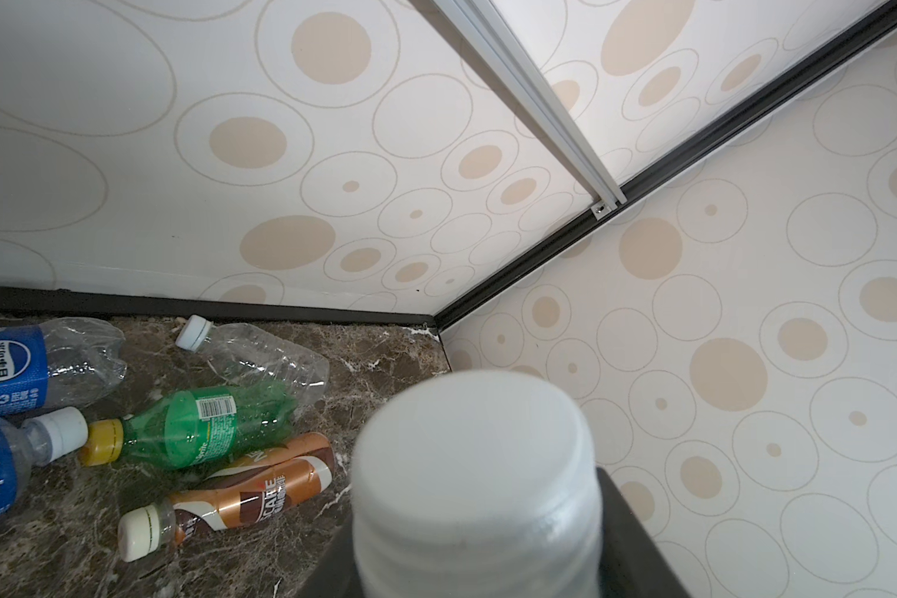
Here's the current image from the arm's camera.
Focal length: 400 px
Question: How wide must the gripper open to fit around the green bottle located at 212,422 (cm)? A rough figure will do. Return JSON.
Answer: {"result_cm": 6}

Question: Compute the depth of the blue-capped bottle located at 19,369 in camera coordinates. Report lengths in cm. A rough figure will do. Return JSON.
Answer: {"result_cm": 27}

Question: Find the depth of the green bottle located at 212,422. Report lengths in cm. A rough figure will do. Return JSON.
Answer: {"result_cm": 35}

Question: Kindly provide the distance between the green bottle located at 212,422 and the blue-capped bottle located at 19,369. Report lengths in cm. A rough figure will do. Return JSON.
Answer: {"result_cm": 13}

